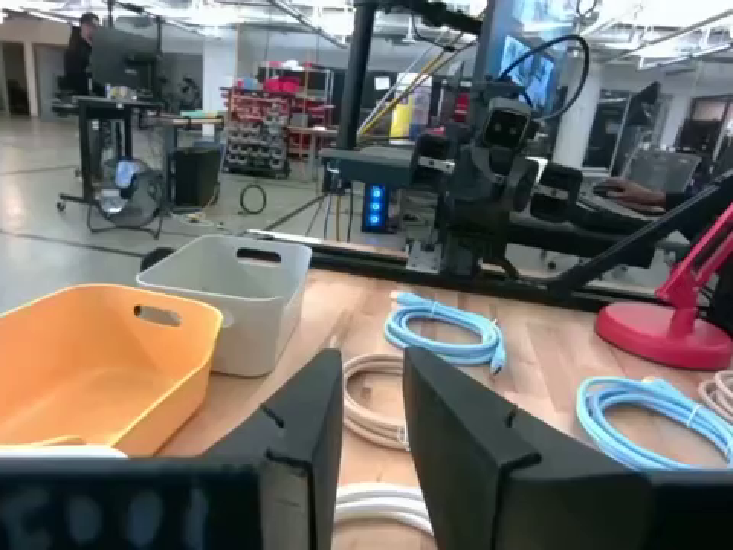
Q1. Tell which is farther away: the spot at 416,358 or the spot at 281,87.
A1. spot at 281,87

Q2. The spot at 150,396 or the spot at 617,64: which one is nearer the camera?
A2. spot at 150,396

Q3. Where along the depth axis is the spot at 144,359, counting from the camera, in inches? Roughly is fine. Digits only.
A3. 17

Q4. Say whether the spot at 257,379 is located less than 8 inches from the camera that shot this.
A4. No

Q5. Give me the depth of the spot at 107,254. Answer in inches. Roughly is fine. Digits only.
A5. 106

